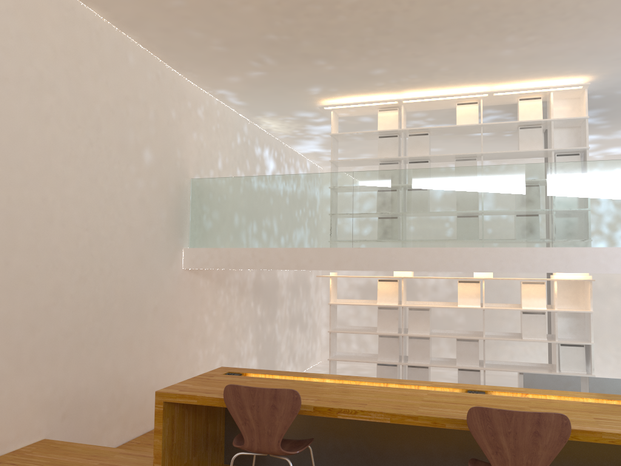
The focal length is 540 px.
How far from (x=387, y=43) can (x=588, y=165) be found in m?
2.10

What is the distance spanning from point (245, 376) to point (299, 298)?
6285mm

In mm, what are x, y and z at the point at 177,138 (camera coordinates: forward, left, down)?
(5674, 1404, -1001)

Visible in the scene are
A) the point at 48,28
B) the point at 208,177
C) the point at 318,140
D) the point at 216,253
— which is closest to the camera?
the point at 48,28

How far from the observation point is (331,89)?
242 inches

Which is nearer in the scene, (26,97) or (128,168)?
(26,97)

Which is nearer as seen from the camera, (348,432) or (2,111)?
(348,432)

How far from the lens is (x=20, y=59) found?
12.3 ft

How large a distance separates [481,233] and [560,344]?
198 centimetres

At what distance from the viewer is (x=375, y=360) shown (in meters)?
6.31

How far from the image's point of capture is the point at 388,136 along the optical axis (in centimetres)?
653

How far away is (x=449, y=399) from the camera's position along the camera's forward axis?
2682 millimetres

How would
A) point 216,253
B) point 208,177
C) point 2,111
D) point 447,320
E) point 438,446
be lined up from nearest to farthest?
1. point 438,446
2. point 2,111
3. point 216,253
4. point 208,177
5. point 447,320

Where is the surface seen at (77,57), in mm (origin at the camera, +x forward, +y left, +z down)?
(4270, 1847, -1389)

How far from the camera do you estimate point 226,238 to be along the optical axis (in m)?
5.74

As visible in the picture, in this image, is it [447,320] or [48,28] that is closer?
[48,28]

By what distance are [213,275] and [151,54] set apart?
257 cm

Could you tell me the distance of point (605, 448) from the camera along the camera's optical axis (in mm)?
2802

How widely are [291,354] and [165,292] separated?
4048 mm

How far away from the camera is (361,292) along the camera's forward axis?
1058 centimetres

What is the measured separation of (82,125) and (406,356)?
434cm

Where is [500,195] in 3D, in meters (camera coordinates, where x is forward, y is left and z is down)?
(4.95, -1.75, -0.35)

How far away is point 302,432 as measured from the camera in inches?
130
